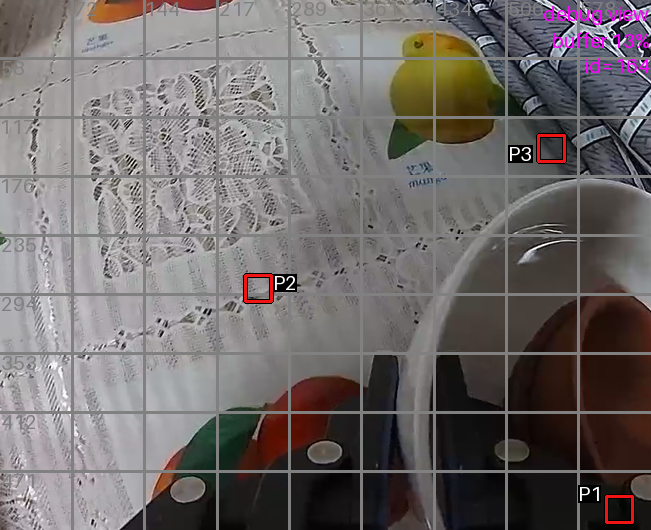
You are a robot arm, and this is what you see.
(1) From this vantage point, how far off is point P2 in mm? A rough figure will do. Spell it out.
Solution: One hundred forty-three millimetres
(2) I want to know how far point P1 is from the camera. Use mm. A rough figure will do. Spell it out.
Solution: Fifty-five millimetres
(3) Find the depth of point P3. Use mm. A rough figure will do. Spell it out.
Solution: One hundred seventy-seven millimetres
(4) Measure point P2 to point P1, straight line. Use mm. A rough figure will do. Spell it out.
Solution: One hundred eighteen millimetres
